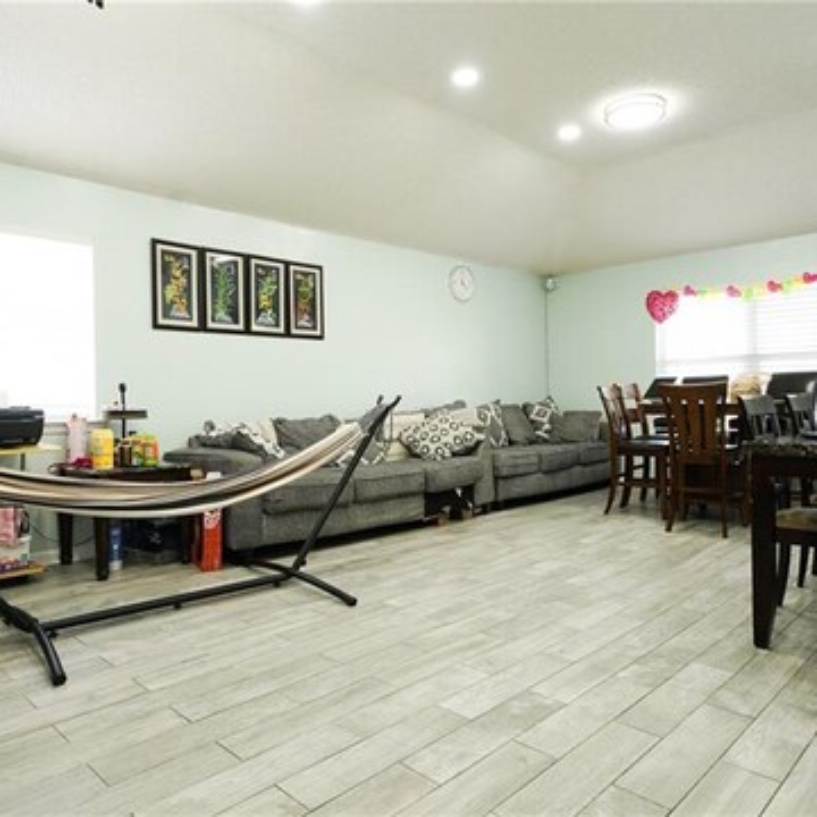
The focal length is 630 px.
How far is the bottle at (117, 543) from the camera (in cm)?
350.2
